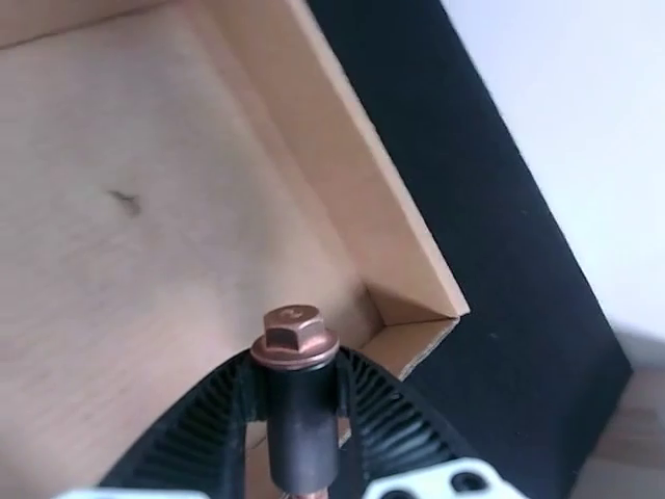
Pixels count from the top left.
Point (377, 444) sits 8.5 centimetres from the camera.
The depth at point (285, 454) is 11.2 centimetres.
Seen from the camera, point (495, 374) lies at a depth of 25.5 centimetres.
The difference in camera distance, the copper bolt at (299, 335) minus point (174, 480), is 2.4 centimetres.
Of the two, point (561, 477) and point (59, 289), the one nearest the camera is point (59, 289).
